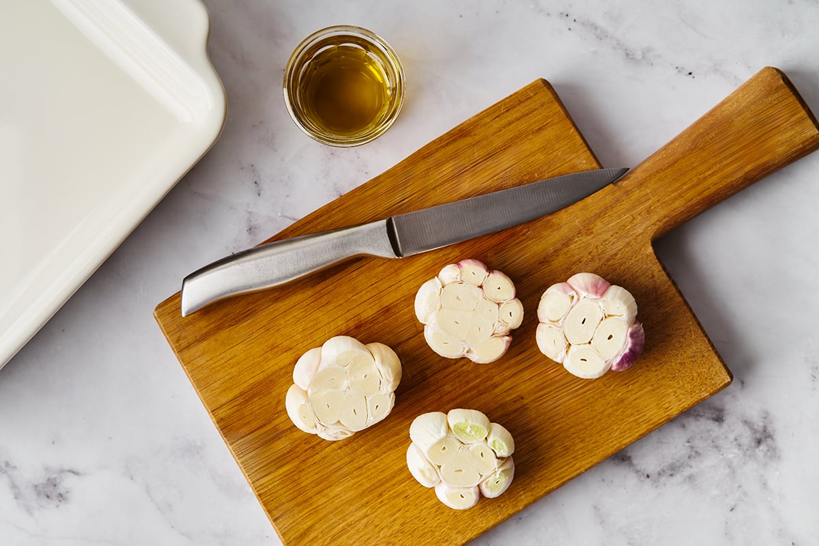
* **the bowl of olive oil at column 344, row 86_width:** 6.4 centimetres
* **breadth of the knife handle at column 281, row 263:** 2.1 centimetres
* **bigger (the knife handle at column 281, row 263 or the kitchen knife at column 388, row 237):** The kitchen knife
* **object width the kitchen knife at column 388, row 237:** 1.9 centimetres
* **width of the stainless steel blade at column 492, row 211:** 2.0 centimetres
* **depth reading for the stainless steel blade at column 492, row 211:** 42.9 centimetres
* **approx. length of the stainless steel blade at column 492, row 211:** 12.3 centimetres
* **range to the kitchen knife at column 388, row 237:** 42.7 centimetres
